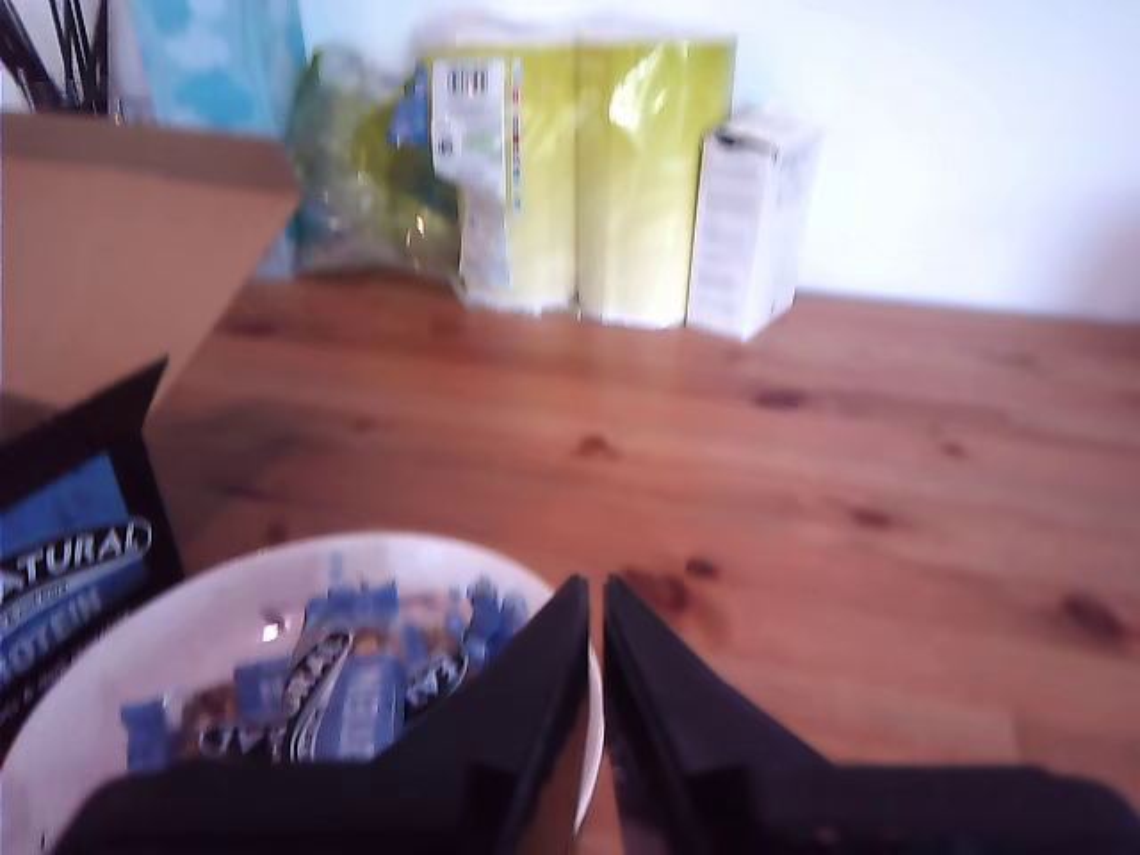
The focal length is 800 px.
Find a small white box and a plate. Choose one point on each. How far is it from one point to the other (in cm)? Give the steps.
Small white box: pixel (757, 159), depth: about 56.3 cm
Plate: pixel (203, 627), depth: about 32.3 cm
Difference across the image: about 38.2 cm
Depth difference = 56.3 - 32.3 = 24.0 cm
Straight-line distance = sqrt(difference across the image^2 + depth difference^2) = sqrt(38.2^2 + 24.0^2) = 45.1 cm
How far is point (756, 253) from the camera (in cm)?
59.7
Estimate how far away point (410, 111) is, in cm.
60.9
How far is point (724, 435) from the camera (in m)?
0.504
